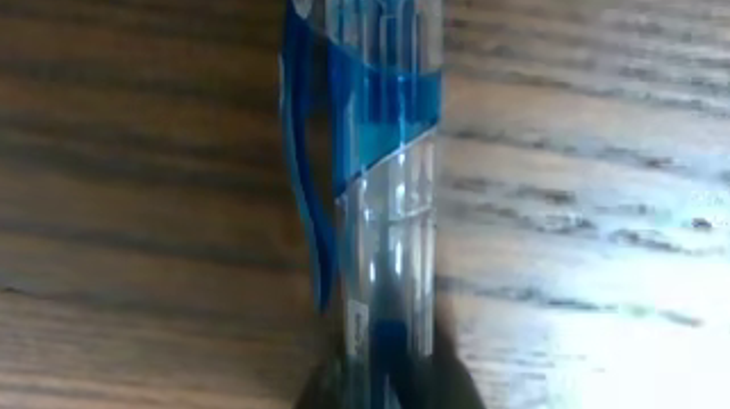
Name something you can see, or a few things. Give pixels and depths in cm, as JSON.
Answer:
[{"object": "blue pen", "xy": [365, 128], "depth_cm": 7.9}]

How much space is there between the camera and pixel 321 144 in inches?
3.35

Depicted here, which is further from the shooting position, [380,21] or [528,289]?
[528,289]

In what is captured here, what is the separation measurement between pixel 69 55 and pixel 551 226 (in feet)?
0.196

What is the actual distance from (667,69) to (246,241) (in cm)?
5.4

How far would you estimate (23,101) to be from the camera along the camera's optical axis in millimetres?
85

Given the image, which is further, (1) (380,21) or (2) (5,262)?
(2) (5,262)

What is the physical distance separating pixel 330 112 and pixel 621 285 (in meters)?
0.043

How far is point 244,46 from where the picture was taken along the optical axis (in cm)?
8.1

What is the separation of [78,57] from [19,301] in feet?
0.114

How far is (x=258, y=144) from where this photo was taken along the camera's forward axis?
8.7 centimetres

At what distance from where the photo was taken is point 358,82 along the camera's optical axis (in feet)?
0.252

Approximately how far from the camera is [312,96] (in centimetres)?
8.2

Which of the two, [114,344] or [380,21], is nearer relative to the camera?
[380,21]

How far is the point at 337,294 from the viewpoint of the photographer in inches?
3.73

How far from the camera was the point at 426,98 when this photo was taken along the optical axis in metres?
0.078

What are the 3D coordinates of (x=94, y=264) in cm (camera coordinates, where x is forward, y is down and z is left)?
(9.5, 0.7, 3.4)

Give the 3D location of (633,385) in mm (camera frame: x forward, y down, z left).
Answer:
(100, 24, -36)
